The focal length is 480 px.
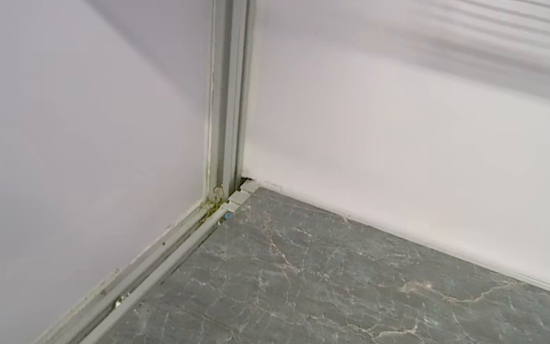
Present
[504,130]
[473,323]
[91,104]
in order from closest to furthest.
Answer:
[91,104] < [473,323] < [504,130]

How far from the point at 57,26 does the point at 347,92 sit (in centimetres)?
28.9

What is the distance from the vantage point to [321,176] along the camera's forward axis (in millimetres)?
564

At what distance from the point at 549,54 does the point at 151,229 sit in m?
0.410

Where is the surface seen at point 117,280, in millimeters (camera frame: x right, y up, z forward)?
(-146, -96, 455)

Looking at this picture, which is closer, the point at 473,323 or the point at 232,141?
the point at 473,323

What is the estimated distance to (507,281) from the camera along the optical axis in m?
0.469

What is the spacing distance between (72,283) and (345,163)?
0.303 meters

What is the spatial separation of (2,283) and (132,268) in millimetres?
141

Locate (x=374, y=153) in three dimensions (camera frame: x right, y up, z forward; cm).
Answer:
(11.2, 1.8, 52.8)

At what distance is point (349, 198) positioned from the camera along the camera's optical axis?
21.76 inches

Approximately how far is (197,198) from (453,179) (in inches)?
11.43

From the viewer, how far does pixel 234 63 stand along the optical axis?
1.742 ft

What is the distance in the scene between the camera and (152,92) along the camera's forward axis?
1.453 feet

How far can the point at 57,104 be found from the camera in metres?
0.345

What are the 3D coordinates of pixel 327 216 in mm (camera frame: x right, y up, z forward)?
(60, -47, 533)

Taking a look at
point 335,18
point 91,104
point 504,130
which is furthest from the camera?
point 335,18

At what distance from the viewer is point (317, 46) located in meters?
0.514

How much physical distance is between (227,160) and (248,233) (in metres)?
0.115

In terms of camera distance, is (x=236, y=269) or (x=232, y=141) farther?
(x=232, y=141)

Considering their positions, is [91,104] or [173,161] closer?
[91,104]

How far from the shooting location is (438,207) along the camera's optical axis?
0.515m

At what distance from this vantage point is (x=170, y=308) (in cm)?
39.5
